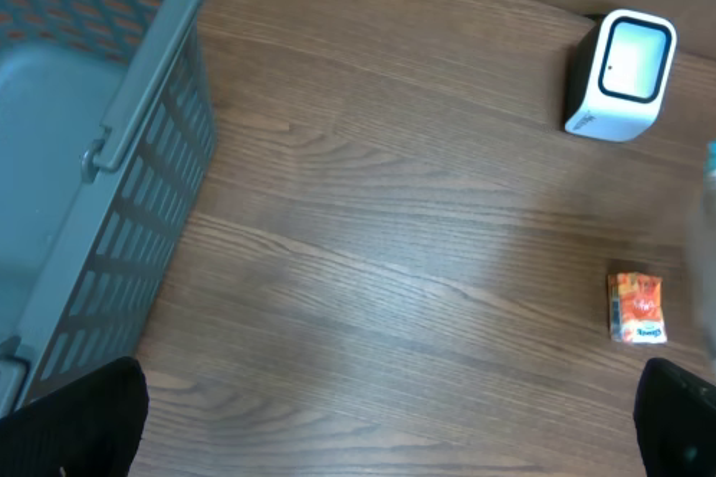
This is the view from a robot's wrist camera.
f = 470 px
The real-world width of the small orange packet at pixel (634, 289) is close to 5.4 cm.
The small orange packet at pixel (634, 289) lies at roughly 51.1 cm from the camera.
The grey basket at pixel (69, 124) sits 47.2 cm from the camera.
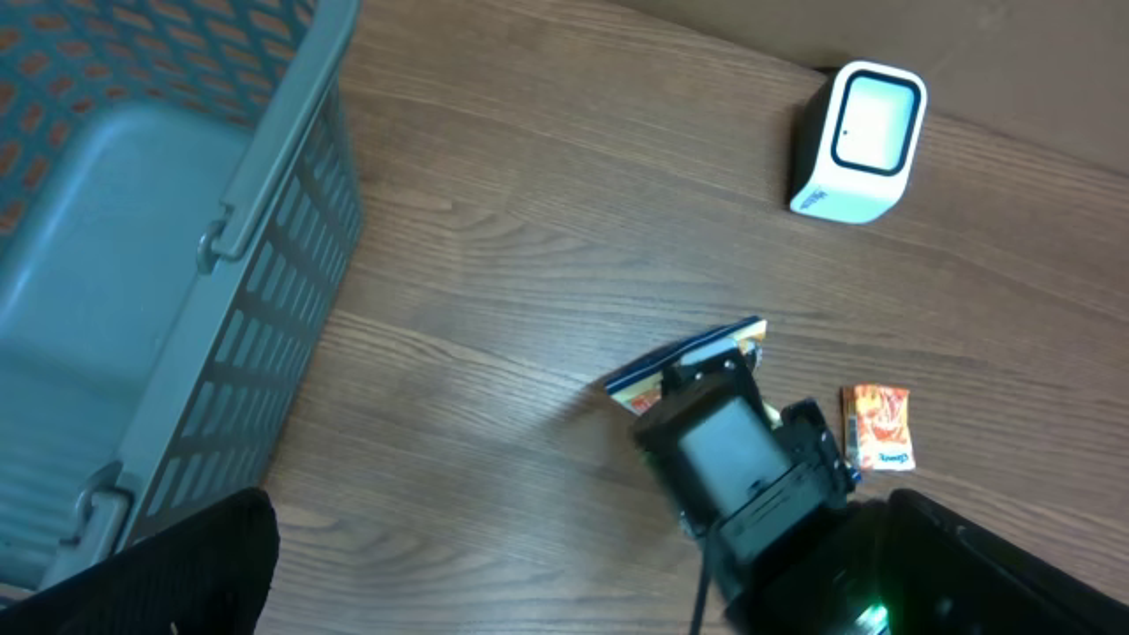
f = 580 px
The grey basket at pixel (182, 201) lies at roughly 47.3 cm from the camera.
The small orange packet at pixel (875, 404) sits 51.1 cm from the camera.
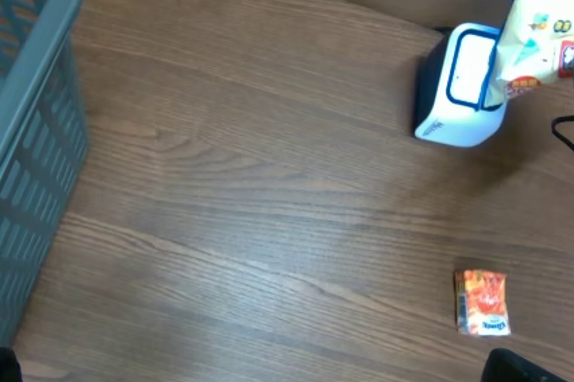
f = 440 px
The small orange packet at pixel (479, 284) lies at roughly 51.1 cm from the camera.
